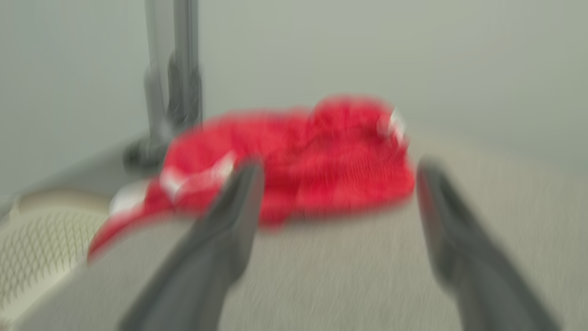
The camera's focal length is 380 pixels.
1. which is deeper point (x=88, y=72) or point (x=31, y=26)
point (x=88, y=72)
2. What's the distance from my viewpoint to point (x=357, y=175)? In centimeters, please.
35.8 cm
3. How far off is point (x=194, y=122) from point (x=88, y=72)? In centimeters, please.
34.7 cm
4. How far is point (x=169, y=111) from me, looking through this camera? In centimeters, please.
107.9 cm
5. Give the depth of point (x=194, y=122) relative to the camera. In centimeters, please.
111.9 cm
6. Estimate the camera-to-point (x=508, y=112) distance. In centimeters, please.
73.1 cm
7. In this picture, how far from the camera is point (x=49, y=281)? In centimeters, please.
72.7 cm
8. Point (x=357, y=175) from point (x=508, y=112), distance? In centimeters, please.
54.2 cm
